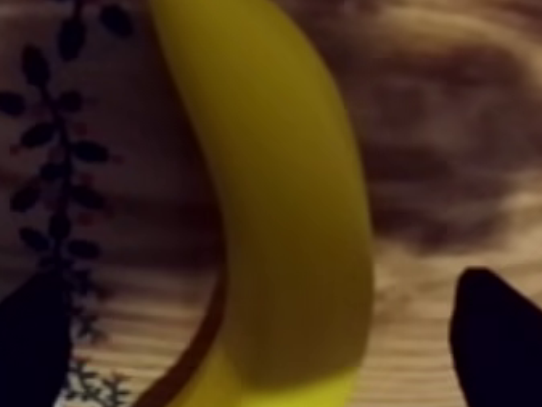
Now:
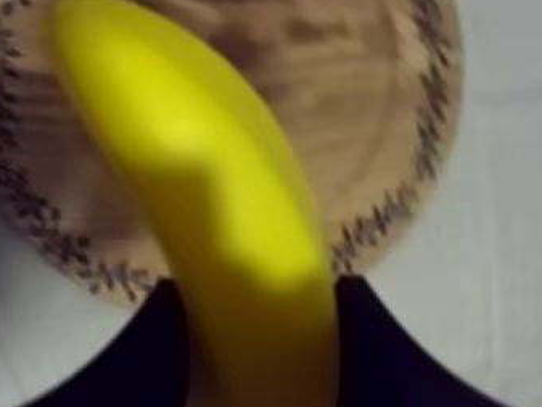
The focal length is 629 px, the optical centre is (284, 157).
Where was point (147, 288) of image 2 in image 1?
out of view
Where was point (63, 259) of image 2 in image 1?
out of view
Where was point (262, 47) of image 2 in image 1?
out of view
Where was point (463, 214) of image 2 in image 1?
out of view
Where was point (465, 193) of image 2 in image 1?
out of view
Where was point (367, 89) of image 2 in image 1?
out of view
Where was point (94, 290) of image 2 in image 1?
out of view
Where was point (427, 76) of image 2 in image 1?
out of view
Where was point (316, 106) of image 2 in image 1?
out of view
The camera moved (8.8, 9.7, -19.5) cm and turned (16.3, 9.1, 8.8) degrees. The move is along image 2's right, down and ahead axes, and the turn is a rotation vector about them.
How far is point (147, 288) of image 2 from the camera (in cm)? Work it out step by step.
In image 1: out of view, so can't triangulate
Depth ≈ 34.5 cm
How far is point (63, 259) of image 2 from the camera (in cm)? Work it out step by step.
In image 1: out of view, so can't triangulate
Depth ≈ 32.9 cm
